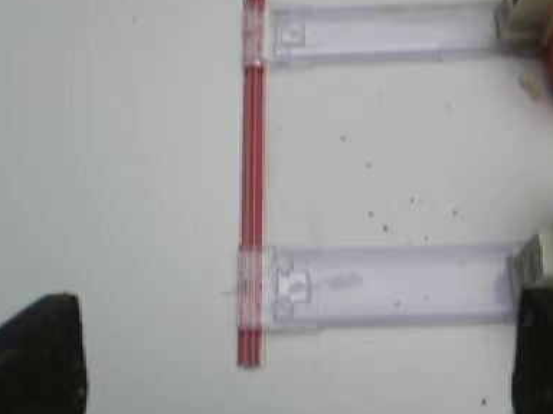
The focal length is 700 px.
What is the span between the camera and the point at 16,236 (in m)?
0.34

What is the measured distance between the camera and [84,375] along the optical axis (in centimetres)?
12.5

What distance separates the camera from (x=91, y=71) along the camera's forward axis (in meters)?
0.37

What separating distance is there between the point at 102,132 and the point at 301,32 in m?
0.12

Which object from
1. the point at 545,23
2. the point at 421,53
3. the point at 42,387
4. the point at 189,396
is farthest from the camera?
the point at 421,53

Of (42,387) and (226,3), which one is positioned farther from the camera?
(226,3)

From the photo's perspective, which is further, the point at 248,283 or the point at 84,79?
the point at 84,79

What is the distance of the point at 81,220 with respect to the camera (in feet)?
1.12

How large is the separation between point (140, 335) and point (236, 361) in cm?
4.5

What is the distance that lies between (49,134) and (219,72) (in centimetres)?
9.1

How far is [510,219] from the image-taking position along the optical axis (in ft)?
1.06

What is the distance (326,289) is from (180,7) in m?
0.18

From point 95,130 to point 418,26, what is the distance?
17.6cm

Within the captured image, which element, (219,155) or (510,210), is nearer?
(510,210)

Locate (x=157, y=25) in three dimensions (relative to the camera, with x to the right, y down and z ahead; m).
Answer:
(-0.064, -0.099, 0.381)

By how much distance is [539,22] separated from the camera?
0.34 meters

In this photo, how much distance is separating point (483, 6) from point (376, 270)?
15.8 cm

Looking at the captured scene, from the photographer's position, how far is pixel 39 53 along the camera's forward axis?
379 mm

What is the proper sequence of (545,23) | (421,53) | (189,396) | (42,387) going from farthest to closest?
1. (421,53)
2. (545,23)
3. (189,396)
4. (42,387)

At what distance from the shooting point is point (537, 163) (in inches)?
13.11

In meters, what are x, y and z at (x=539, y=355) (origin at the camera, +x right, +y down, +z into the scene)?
(0.040, 0.023, 0.109)

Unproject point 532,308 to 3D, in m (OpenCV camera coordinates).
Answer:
(0.040, 0.016, 0.111)

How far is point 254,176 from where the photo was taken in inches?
13.48
